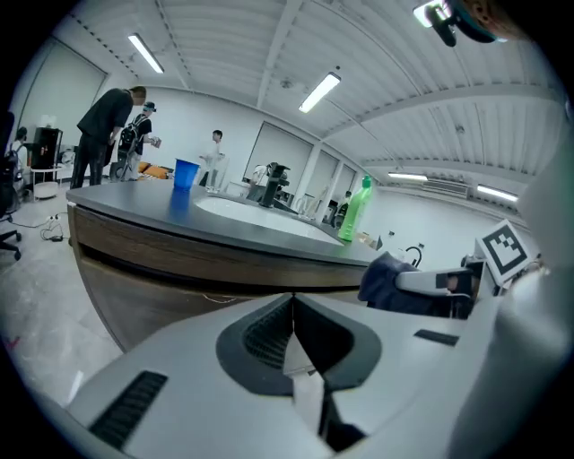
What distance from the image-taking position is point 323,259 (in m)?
0.216

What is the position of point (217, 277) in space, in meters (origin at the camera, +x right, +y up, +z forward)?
(-0.095, -0.065, 0.163)

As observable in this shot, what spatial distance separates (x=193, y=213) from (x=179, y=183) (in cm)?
20.1

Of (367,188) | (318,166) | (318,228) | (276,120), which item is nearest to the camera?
(367,188)

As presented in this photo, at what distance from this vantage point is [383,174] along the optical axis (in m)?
3.842

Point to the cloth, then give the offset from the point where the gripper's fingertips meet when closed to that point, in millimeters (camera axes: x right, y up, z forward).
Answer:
[395, 280], offset (152, -24, 57)

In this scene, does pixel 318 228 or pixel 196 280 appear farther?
pixel 318 228

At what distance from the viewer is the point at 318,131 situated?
10.645 feet

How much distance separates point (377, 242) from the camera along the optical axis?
8.670ft

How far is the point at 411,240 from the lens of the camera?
331.6 cm

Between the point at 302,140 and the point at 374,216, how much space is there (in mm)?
3691

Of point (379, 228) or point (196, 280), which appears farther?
point (379, 228)

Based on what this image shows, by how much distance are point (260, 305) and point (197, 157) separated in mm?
3831

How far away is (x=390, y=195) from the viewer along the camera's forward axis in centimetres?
415.5

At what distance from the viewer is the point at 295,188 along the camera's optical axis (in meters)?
3.892

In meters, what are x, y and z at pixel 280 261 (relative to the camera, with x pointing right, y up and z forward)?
(-0.012, -0.046, 0.189)

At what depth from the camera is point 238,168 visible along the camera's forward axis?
3130 millimetres

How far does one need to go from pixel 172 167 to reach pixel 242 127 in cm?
198.1
